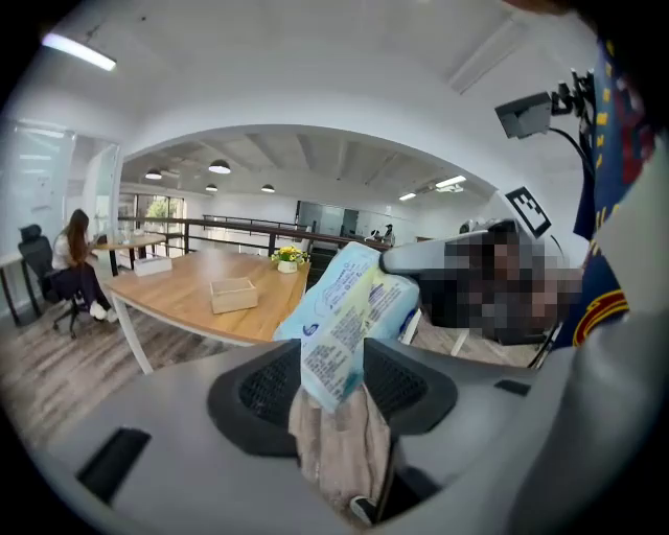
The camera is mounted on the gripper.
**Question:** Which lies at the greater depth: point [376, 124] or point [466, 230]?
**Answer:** Point [376, 124]

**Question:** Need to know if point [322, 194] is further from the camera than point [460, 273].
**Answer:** Yes

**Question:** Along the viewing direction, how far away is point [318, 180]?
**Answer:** Around 5.95 m

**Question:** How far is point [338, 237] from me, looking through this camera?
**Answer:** Around 1.65 m

